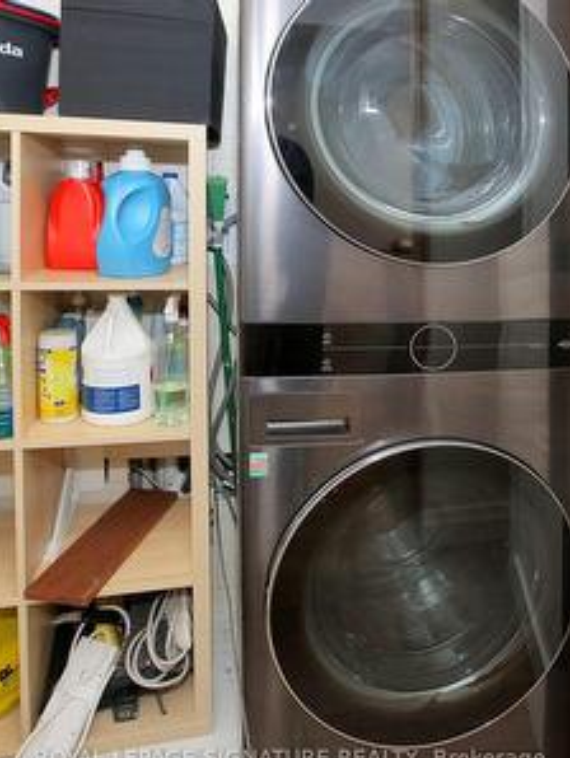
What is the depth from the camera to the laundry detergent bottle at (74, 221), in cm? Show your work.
Opposite edges: (79, 157), (70, 270)
Actual span across the view ≈ 23.8 cm
Span in the image = √((79 - 70)² + (270 - 157)²) = 113 px
Focal length ≈ 600 px
Depth = focal length · actual span / span in the image = 600 · 23.8 / 113 = 126.4 cm
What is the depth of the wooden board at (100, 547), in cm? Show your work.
Opposite edges: (163, 490), (49, 604)
Actual span across the view ≈ 34.8 cm
Span in the image = √((163 - 49)² + (604 - 490)²) = 161 px
Depth = focal length · actual span / span in the image = 600 · 34.8 / 161 = 129.7 cm
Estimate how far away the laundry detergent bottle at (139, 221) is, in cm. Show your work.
Opposite edges: (134, 149), (134, 278)
Actual span across the view ≈ 25.7 cm
Span in the image = 278 - 149 = 129 px
Depth = focal length · actual span / span in the image = 600 · 25.7 / 129 = 119.5 cm
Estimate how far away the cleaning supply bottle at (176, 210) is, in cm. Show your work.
Opposite edges: (173, 167), (182, 264)
Actual span across the view ≈ 23.0 cm
Span in the image = √((182 - 173)² + (264 - 167)²) = 97 px
Depth = focal length · actual span / span in the image = 600 · 23.0 / 97 = 142.3 cm
